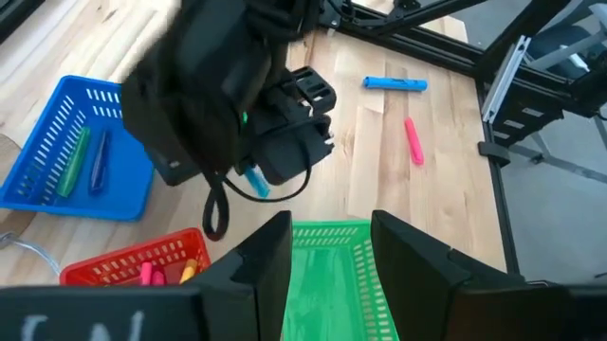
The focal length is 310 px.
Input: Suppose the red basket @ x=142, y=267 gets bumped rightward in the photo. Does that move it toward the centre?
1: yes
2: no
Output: 1
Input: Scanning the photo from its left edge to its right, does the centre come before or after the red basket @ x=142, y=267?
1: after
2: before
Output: 1
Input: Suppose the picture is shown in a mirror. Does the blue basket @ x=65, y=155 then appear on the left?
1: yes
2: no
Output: 2
